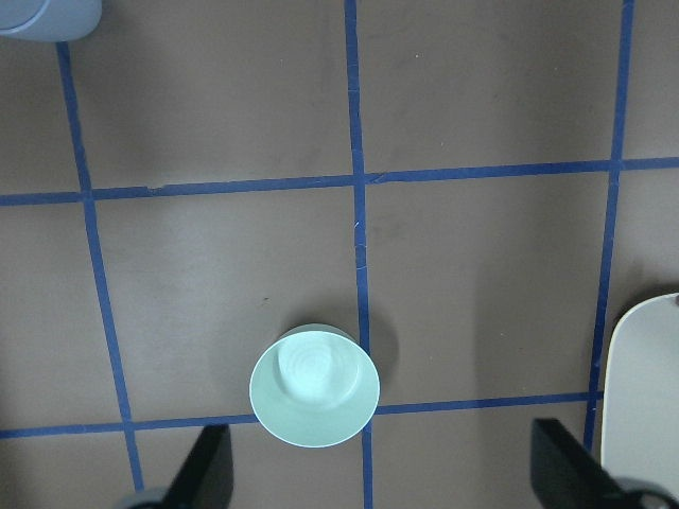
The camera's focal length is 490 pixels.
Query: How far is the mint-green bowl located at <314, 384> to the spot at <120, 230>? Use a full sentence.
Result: The real-world distance between the mint-green bowl located at <314, 384> and the spot at <120, 230> is approximately 237 millimetres.
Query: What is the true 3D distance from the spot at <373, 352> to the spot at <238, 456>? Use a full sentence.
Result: The actual distance between the spot at <373, 352> and the spot at <238, 456> is close to 183 millimetres.
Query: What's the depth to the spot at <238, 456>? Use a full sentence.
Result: The depth of the spot at <238, 456> is 518 millimetres.
